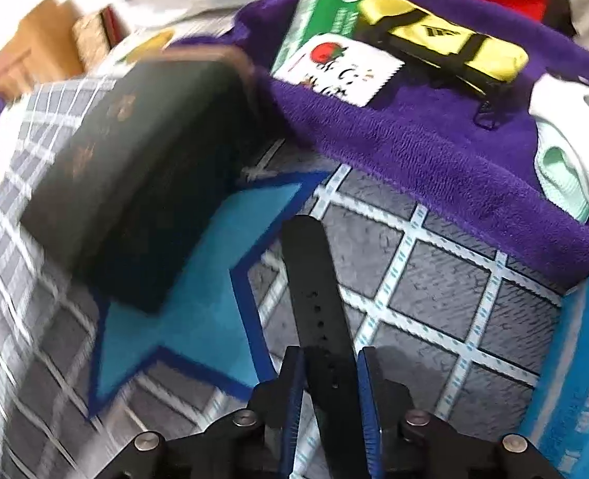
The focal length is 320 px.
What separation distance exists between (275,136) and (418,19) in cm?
13.2

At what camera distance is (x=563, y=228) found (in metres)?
0.09

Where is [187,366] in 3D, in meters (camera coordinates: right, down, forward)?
(-0.049, 0.055, 0.130)

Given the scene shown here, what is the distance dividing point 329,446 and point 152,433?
0.224ft

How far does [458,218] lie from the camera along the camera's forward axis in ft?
0.43

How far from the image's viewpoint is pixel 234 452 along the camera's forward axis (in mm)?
63

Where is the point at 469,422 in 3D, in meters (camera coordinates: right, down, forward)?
(0.068, 0.071, 0.097)

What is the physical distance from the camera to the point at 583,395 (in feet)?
0.19

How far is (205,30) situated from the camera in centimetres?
28.3

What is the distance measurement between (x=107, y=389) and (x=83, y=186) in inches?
3.92

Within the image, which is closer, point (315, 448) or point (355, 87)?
point (315, 448)

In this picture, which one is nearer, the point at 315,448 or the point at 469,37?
the point at 315,448

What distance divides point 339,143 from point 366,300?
7.3 cm

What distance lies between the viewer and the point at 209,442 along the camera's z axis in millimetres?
65

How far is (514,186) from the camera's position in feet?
0.32

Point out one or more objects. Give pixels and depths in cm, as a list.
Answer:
- yellow pouch (449,47): 14.8 cm
- green packet (332,13): 18.5 cm
- purple towel (428,139): 11.3 cm
- strawberry sachet (340,68): 16.6 cm
- black strap (319,301): 13.0 cm

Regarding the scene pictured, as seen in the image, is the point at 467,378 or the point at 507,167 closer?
the point at 467,378

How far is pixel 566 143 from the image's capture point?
102 millimetres
